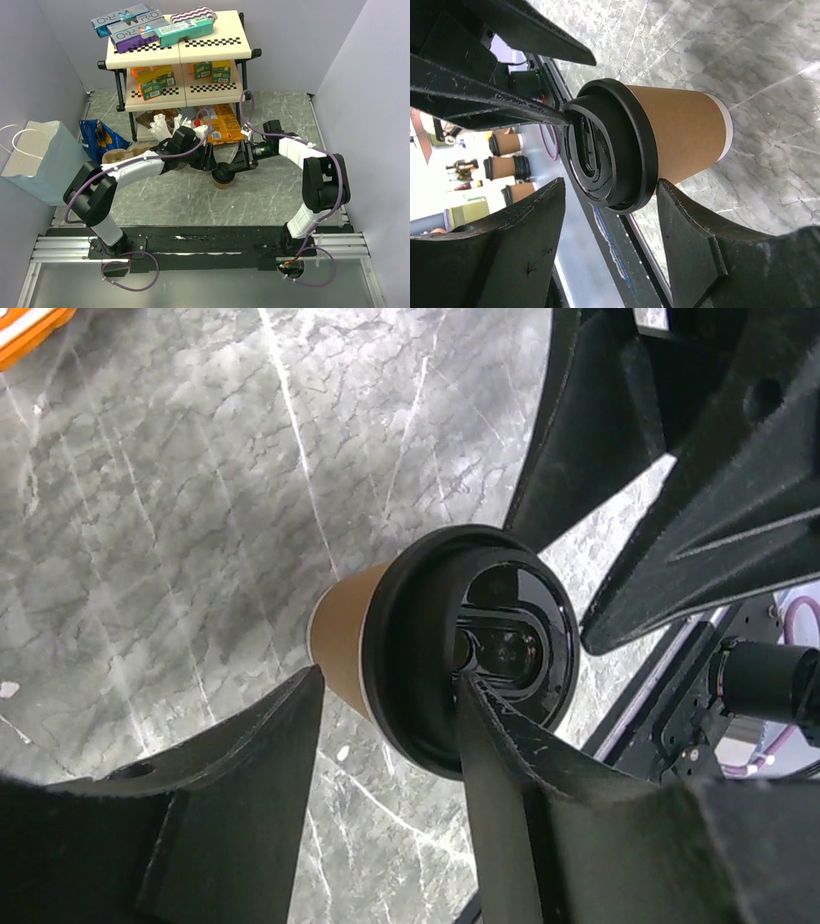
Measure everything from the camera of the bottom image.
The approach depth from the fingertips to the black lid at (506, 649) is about 2 cm.
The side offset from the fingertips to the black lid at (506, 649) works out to 4 cm to the right.
